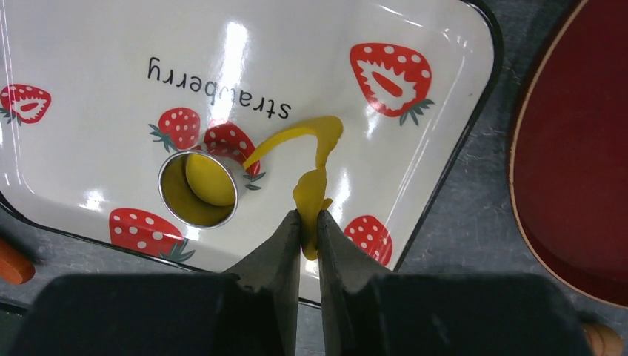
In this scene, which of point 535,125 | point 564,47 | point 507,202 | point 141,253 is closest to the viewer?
point 564,47

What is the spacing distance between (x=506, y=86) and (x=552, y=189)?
0.091m

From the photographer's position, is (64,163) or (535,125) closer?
(535,125)

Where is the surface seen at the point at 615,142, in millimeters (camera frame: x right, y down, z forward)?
(216, -27, 226)

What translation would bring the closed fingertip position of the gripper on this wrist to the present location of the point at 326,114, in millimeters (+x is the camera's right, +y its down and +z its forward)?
(12, -64, 83)

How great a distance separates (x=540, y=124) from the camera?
0.225 m

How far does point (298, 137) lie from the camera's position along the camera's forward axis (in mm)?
242

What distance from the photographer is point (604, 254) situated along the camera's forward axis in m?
0.264

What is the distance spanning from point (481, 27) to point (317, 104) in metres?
0.113

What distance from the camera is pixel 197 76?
0.229 metres

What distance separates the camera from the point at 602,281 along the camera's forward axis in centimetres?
27.0

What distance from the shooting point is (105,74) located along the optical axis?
0.234 meters

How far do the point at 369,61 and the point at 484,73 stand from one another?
73mm

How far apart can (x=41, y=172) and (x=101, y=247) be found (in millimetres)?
84

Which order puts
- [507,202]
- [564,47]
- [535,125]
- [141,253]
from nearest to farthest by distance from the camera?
[564,47]
[535,125]
[507,202]
[141,253]

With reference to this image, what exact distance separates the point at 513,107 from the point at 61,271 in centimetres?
43.4

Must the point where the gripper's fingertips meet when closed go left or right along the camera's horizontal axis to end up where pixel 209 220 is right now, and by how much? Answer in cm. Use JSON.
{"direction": "left", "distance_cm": 7.7}

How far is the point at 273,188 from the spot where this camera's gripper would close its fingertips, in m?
0.116

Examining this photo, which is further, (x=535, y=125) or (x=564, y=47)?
(x=535, y=125)

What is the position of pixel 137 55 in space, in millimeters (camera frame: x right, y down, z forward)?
(-125, -88, 227)

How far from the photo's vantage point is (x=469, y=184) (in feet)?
0.821

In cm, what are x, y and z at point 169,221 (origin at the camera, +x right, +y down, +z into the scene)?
(-12.7, 3.7, 28.3)

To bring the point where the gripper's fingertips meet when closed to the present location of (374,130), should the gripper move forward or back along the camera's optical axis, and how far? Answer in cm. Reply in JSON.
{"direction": "forward", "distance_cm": 8.5}

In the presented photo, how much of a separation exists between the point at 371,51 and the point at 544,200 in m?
0.179

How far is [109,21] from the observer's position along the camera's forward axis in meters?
0.219

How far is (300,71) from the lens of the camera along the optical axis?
0.222 meters

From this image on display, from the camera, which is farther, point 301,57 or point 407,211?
point 407,211
